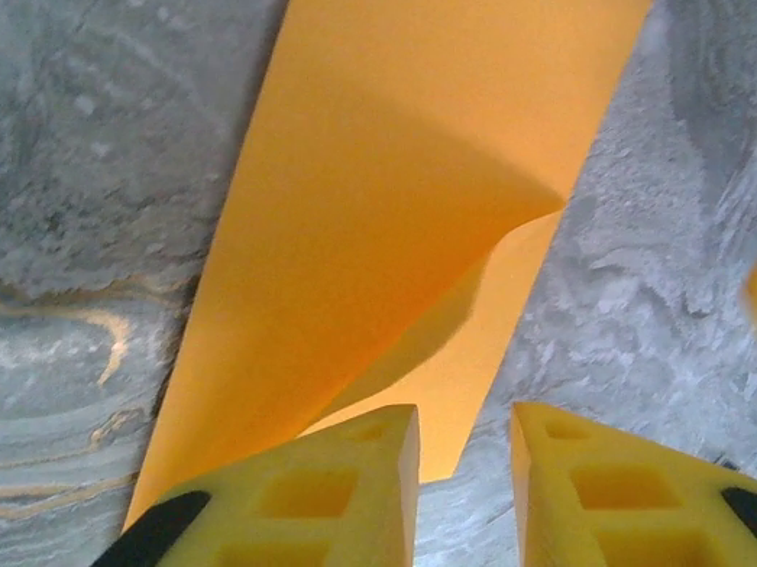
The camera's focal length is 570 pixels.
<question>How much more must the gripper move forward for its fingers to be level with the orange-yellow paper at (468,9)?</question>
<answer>It's 2 in.</answer>
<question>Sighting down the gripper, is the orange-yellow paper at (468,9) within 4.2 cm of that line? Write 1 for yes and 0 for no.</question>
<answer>0</answer>
